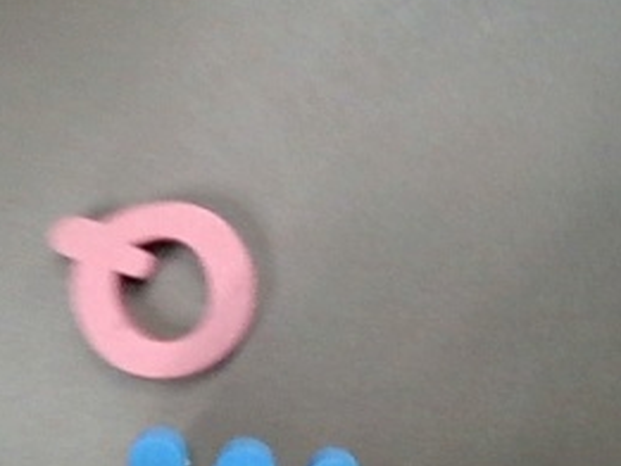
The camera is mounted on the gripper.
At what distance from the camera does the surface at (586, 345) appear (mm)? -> 171
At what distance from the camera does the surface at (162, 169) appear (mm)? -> 172
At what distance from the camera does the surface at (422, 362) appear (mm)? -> 171
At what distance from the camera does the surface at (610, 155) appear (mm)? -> 172
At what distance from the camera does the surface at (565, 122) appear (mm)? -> 172
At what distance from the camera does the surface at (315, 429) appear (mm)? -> 171
